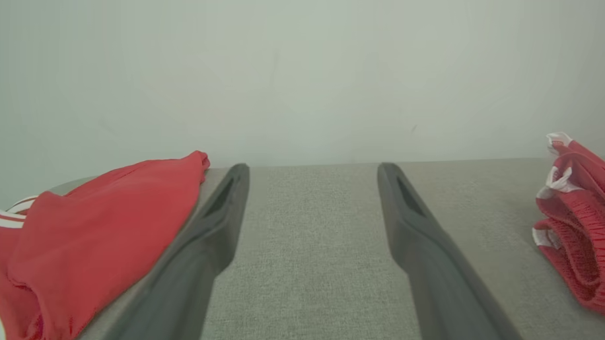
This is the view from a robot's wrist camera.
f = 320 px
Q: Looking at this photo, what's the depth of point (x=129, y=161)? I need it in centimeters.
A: 62.0 centimeters
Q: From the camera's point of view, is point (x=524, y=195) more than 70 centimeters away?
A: No
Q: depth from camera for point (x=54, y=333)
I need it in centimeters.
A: 20.3 centimeters
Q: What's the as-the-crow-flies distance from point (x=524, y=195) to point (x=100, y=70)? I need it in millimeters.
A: 678 millimeters
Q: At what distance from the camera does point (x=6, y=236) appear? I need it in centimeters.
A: 27.1 centimeters
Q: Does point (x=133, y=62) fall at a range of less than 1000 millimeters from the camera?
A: Yes
